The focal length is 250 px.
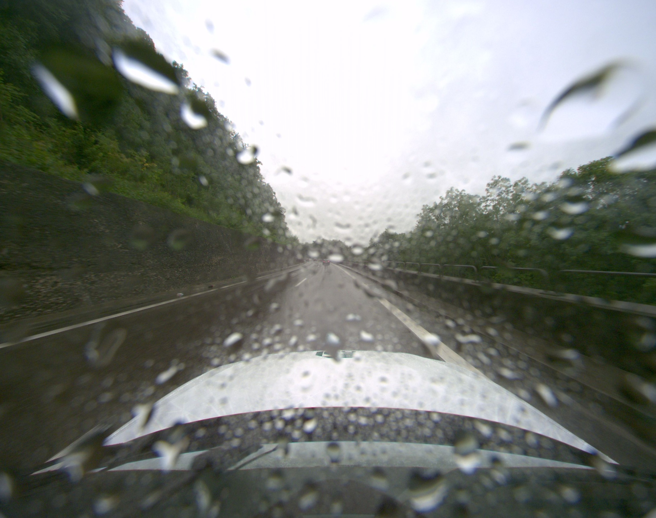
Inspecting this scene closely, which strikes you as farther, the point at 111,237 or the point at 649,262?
the point at 649,262

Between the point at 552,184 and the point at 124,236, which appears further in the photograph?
the point at 552,184

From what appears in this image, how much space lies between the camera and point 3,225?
6.13 meters

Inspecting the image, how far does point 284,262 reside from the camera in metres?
41.9

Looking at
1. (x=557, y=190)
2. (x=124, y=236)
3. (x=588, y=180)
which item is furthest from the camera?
(x=557, y=190)

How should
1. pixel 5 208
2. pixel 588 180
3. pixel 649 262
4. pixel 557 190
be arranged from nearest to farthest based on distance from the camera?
pixel 5 208, pixel 649 262, pixel 588 180, pixel 557 190

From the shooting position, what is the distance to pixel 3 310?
18.5 feet

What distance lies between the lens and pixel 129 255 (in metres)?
9.65

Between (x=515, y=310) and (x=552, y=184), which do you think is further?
(x=552, y=184)

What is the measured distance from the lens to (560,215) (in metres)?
15.4

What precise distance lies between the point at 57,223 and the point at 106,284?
88.4 inches

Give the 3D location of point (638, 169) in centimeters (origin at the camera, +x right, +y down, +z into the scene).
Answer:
(1558, -441, 1249)

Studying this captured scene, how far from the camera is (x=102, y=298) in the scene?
809 cm

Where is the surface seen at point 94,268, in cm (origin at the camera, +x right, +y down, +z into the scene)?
(-787, 37, 810)

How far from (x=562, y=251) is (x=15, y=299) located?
21.3m

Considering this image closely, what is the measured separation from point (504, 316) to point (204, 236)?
16.6 m

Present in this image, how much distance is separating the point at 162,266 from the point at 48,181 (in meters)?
4.83

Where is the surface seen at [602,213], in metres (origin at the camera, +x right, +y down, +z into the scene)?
(13.68, -2.22, 12.46)

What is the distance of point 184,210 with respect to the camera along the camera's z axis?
51.7 ft

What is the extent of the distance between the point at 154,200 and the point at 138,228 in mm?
2815

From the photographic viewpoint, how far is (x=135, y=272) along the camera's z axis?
31.9 feet

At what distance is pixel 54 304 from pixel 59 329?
189 cm

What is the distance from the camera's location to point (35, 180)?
7.16 metres
